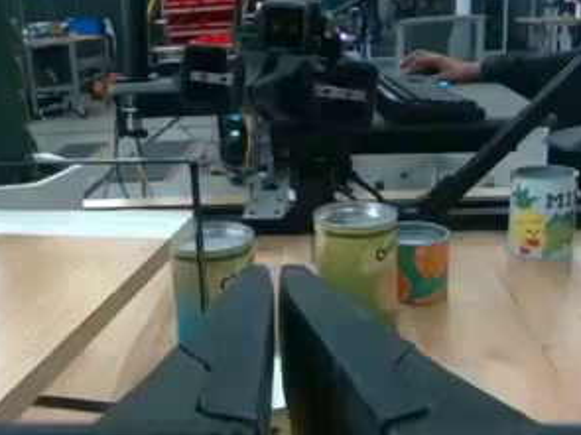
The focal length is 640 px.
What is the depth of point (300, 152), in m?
0.73
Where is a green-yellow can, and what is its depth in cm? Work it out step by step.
Location: (357, 225)
Endpoints: (314, 260), (394, 260)
Size in the image = 394 - 314 = 80 px
True size ~ 6.4 cm
Distance = focal length * true size / size in the image = 640 * 6.4 / 80 = 51.2 cm
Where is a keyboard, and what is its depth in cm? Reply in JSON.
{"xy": [418, 99], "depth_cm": 110.5}
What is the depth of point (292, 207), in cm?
78.0
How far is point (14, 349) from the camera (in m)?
0.24
